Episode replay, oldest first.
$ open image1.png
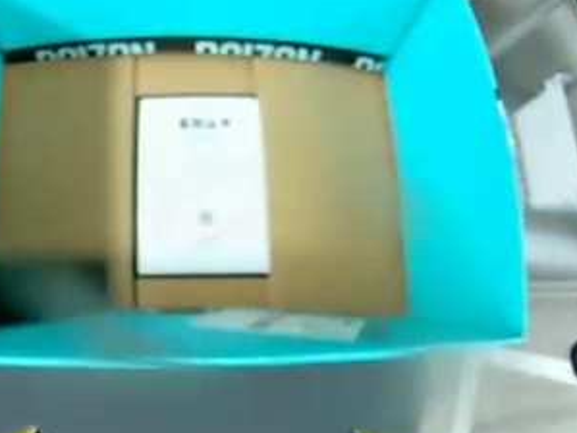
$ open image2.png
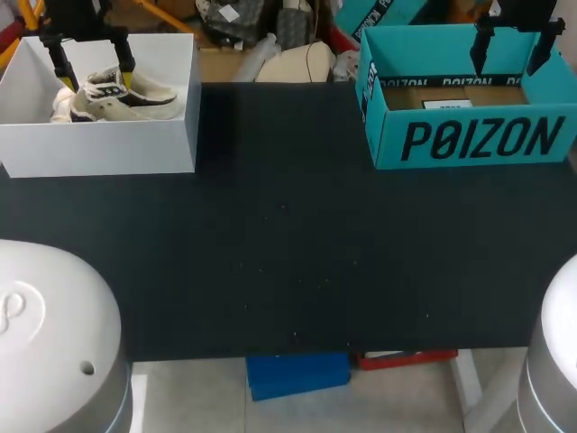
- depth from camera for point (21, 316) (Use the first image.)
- 11 inches
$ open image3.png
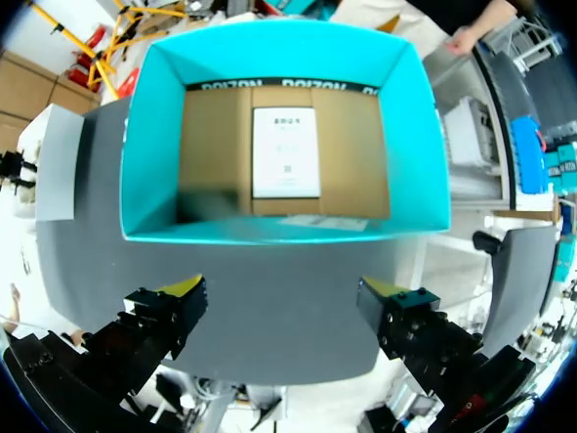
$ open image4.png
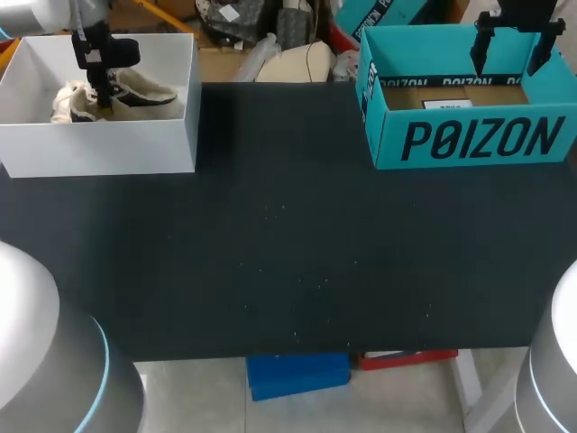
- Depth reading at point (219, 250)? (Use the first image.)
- 13 inches
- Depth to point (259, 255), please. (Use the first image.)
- 14 inches
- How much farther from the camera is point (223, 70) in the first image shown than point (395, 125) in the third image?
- 3 inches
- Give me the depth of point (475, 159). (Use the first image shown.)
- 11 inches
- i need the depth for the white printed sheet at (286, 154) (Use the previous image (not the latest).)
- 13 inches
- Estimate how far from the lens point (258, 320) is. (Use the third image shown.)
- 14 inches
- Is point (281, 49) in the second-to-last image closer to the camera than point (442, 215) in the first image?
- yep
